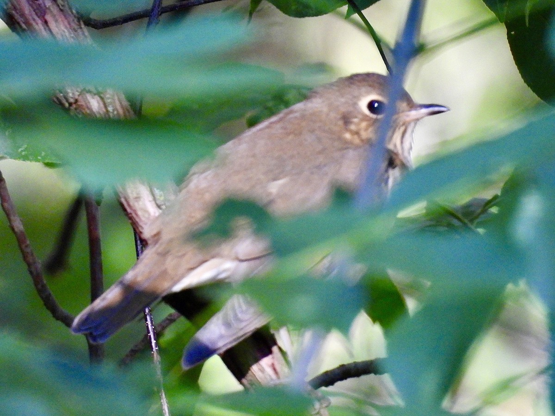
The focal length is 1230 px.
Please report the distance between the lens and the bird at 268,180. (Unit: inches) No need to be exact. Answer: 19 in
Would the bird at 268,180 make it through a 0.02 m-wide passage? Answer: nope
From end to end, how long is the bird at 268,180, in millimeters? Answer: 158 mm
